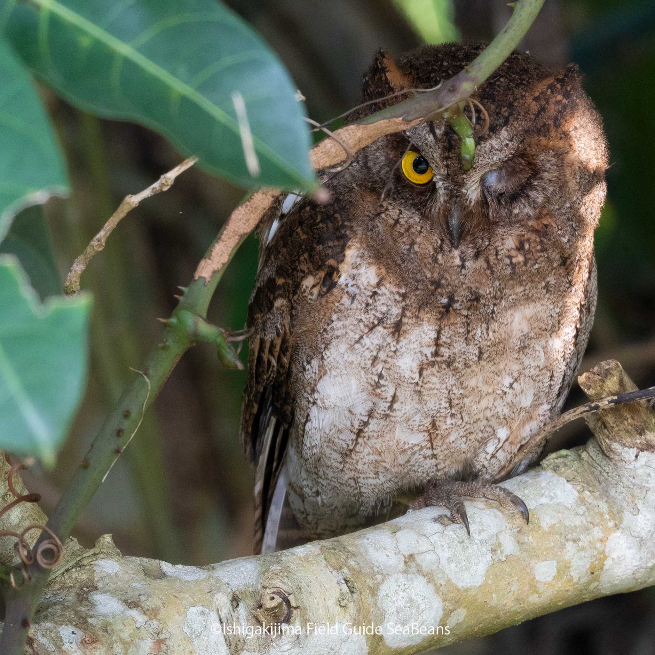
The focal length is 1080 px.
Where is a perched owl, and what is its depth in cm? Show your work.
Pixel: (426, 303)
Opposite edges: (296, 543), (548, 71)
Size in pixels = √((548 − 296)² + (543 − 71)²) = 535 px
Real size ≈ 18.0 cm
Depth = focal length × real size / size in pixels = 1080 × 18.0 / 535 = 36.3 cm
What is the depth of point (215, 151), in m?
0.211
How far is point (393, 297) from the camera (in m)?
0.355
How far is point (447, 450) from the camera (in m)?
0.388
